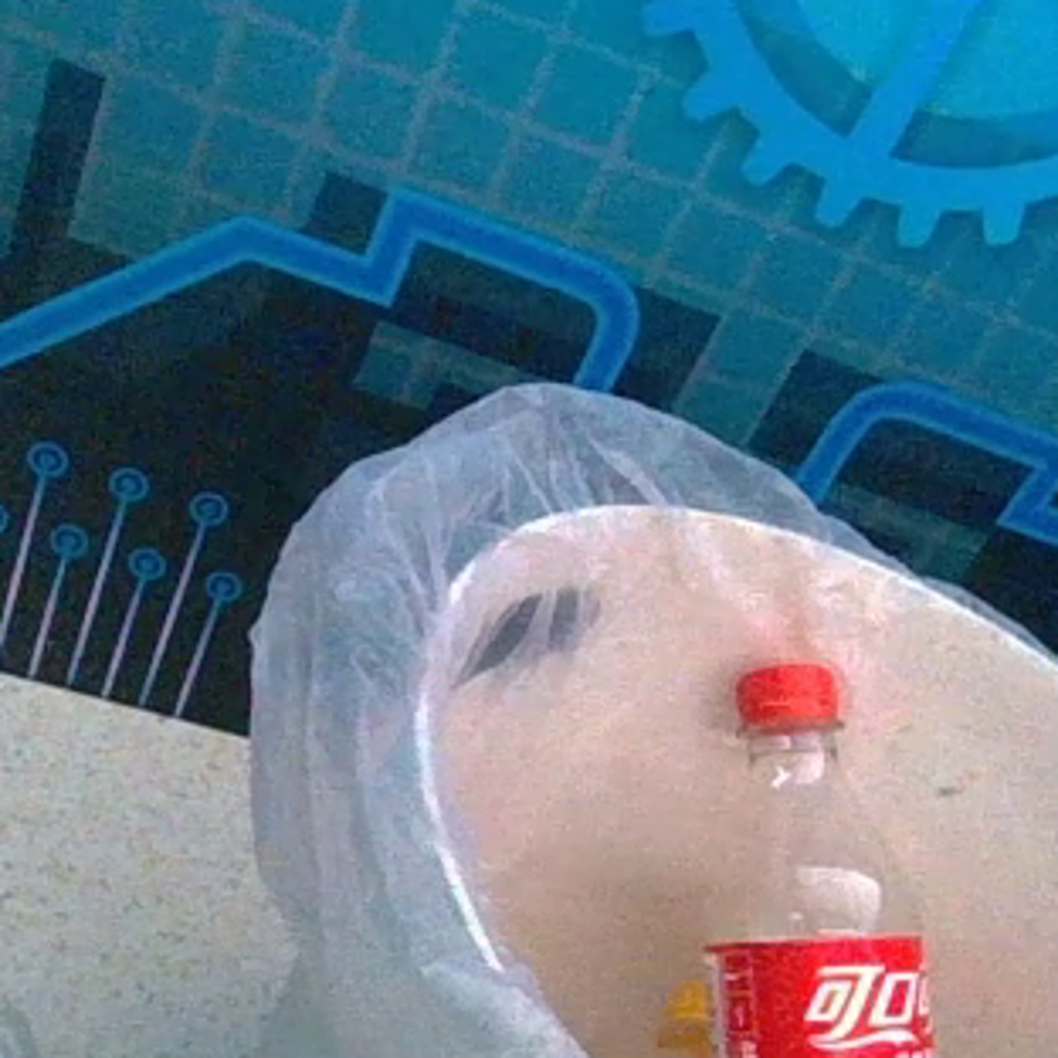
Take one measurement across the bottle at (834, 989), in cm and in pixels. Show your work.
Physical span: about 5.8 cm
Opposite edges: (710, 992), (924, 988)
Apparent span = sqrt((924 - 710)^2 + (992 - 988)^2) = 214 px
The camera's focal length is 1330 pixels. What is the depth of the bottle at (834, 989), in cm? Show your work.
Distance from the camera = focal length * physical span / apparent span = 1330 * 5.8 / 214 = 36.0 cm
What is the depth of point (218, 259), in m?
0.532
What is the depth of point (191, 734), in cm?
66.1
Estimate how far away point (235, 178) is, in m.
0.514
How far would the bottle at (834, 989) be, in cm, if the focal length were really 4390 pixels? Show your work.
Distance from the camera = focal length * physical span / apparent span = 4390 * 5.8 / 214 = 119.0 cm
